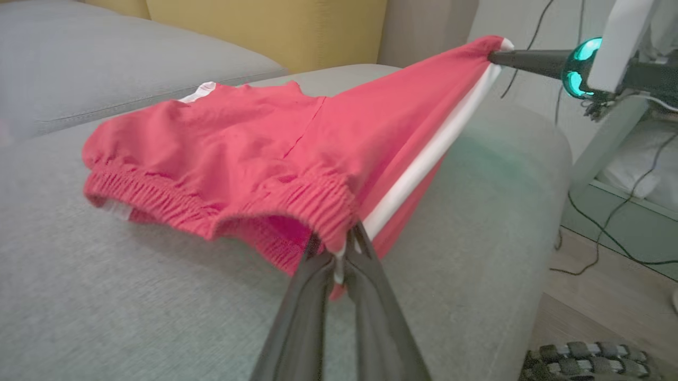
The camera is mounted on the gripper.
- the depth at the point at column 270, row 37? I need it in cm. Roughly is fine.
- 76 cm
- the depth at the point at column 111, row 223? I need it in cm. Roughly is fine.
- 17 cm
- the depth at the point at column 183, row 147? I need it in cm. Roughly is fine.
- 19 cm
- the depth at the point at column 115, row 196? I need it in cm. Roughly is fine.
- 15 cm
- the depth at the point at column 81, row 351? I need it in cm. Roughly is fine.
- 12 cm
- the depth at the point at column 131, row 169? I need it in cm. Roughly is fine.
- 16 cm
